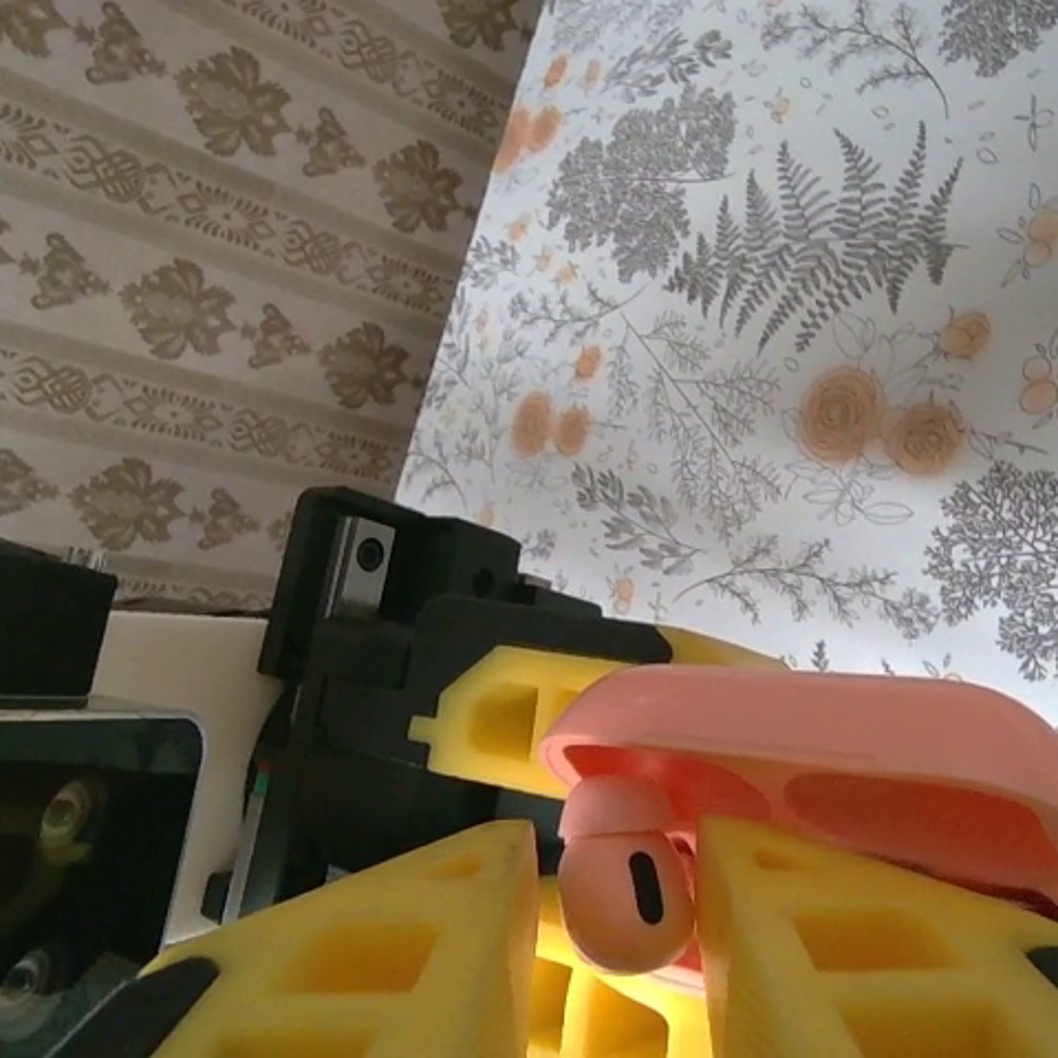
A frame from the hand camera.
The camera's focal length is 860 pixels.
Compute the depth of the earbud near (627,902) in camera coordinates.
Depth: 3.6 in.
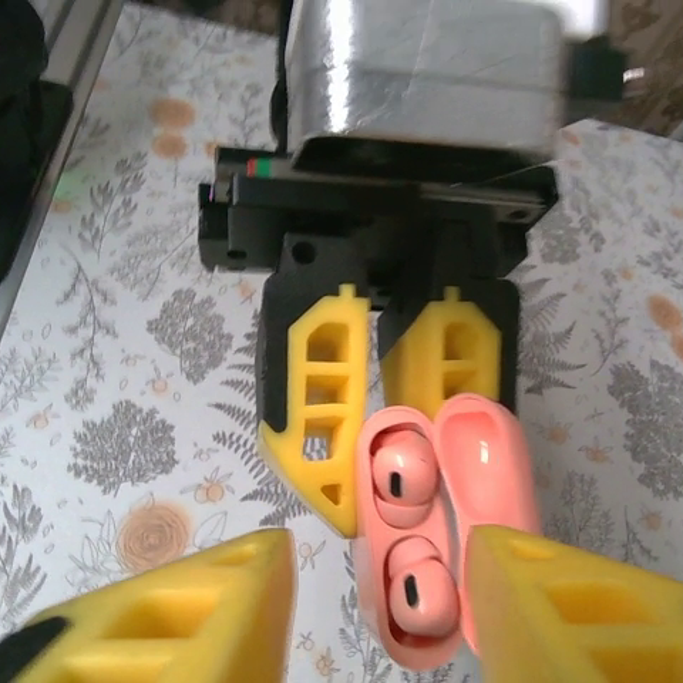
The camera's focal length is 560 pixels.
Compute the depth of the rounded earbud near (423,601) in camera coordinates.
Depth: 4.8 in.
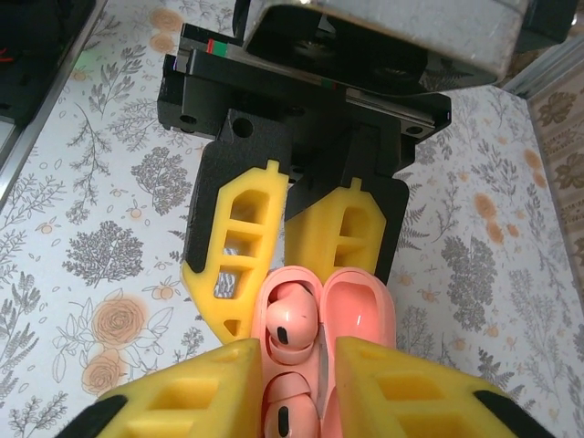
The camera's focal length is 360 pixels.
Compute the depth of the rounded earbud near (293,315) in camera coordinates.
Depth: 3.8 in.
